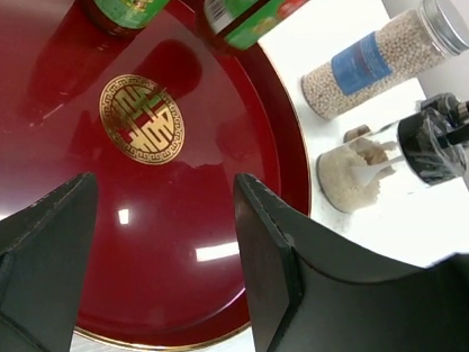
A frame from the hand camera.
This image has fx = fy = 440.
Prompt: Determine the axial distance between the fingertips and the round red tray located at (24, 99). [cm] Return JSON.
Response: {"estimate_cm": 10.1}

Prompt: What lateral offset separates the round red tray located at (24, 99) from the gripper's fingertips? [cm] Return JSON. Positive means right.
Response: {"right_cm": -8.7}

